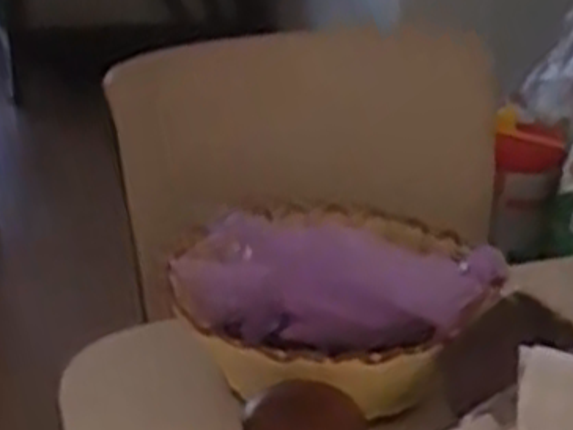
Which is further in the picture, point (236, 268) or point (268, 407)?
point (236, 268)

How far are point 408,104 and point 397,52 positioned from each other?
0.066 m

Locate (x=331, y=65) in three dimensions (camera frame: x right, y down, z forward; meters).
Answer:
(0.045, -0.150, 1.167)

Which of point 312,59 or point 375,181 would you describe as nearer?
point 312,59

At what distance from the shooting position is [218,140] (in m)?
1.141

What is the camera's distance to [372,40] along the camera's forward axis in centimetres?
118.0

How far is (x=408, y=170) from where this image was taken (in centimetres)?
128.0

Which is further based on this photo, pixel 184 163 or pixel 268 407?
pixel 184 163

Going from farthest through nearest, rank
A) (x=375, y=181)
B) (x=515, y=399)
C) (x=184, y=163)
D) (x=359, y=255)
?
(x=375, y=181) > (x=184, y=163) > (x=359, y=255) > (x=515, y=399)

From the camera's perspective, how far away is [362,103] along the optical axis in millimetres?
1207

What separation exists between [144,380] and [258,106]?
1.543ft

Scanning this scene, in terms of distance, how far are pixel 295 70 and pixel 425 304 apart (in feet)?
1.637

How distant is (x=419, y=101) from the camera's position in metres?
1.239

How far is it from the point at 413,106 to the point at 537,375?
696mm

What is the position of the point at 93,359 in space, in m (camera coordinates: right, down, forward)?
(-0.122, 0.092, 0.740)

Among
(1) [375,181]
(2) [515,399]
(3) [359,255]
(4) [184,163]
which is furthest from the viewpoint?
(1) [375,181]

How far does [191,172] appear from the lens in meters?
1.150

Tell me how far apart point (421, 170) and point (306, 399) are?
724mm

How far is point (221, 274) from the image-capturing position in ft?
2.301

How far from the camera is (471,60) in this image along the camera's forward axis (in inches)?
48.56

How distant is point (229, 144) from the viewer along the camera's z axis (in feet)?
3.770

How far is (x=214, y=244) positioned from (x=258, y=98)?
419 millimetres

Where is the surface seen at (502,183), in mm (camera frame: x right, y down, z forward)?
(270, -39, 1440)
